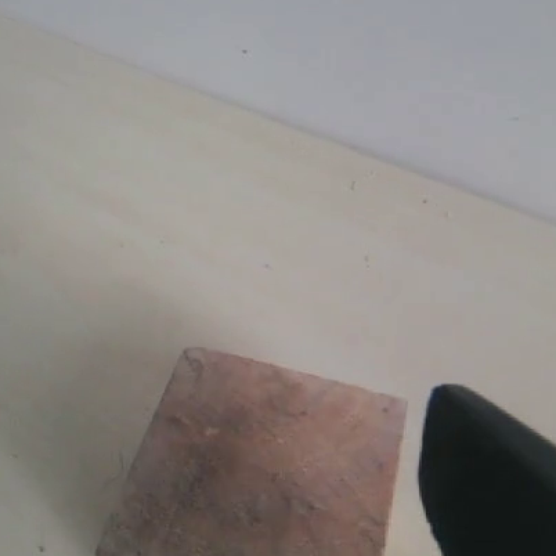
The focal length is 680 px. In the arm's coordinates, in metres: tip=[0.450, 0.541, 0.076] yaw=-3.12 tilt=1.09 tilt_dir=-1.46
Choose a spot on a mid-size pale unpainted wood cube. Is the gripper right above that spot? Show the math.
Mid-size pale unpainted wood cube: pixel (256, 479)
Going straight down, the gripper lands at: (208, 515)
Error right in the picture ≈ 0.011 m
Error up in the picture ≈ 0.008 m
Picture right, in the arm's axes = (cos(yaw), sin(yaw)) = (cos(-3.12), sin(-3.12)) = (-1.000, -0.022)
Picture up, in the arm's axes = (-sin(yaw), cos(yaw)) = (0.022, -1.000)
Move = error right * picture right + error up * picture up = 0.011 * (-1.000, -0.022) + 0.008 * (0.022, -1.000) = (-0.011, -0.008) m
Goal = tip + move = (0.450, 0.541) + (-0.011, -0.008) = (0.439, 0.533) m
Length of the move = sqrt((-0.011)^2 + (-0.008)^2) = 0.014 m
Lined up (within 0.02 m)? 0.014 < 0.02, so yes
